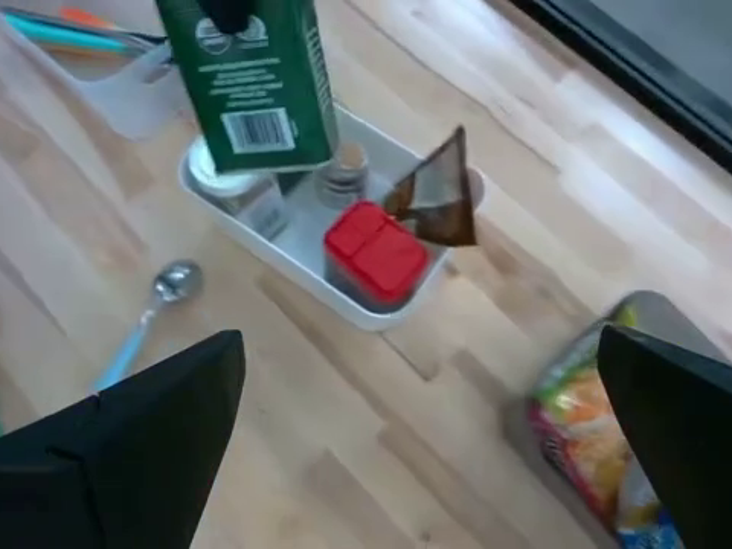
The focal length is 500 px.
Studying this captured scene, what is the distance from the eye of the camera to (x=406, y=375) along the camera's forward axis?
387 millimetres

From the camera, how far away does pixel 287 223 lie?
0.419 metres

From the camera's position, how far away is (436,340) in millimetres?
397

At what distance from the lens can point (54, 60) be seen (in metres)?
0.475

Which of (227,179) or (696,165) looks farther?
(696,165)

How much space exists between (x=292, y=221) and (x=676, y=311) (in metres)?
0.298

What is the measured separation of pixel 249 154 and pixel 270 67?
0.135ft

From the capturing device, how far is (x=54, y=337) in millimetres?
388

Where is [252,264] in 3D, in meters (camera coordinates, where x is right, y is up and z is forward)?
(-0.093, 0.008, 0.414)

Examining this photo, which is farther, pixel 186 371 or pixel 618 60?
pixel 618 60

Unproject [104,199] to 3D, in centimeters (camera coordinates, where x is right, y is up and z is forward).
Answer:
(-22.2, 6.4, 43.0)

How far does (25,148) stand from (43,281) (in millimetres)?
130

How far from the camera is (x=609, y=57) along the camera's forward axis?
0.486 m

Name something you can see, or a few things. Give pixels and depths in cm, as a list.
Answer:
- brown packet (433, 194): 36.1 cm
- carton (252, 80): 20.3 cm
- red box (377, 250): 32.7 cm

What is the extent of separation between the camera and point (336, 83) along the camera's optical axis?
48.1 cm

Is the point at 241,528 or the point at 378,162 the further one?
the point at 378,162

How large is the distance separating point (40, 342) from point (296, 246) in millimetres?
207

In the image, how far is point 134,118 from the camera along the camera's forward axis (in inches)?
18.04
